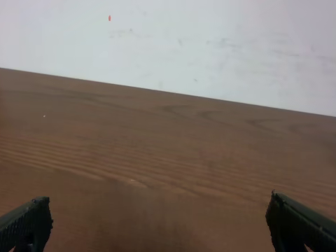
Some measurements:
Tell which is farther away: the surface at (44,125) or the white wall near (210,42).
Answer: white wall near (210,42)
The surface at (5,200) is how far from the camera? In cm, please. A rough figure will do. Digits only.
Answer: 27
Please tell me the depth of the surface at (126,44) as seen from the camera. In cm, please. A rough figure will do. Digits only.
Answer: 56
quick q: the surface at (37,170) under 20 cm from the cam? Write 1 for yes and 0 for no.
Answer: 0
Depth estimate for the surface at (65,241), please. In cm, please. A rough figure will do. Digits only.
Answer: 24
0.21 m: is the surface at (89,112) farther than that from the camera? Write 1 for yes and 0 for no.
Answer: 1
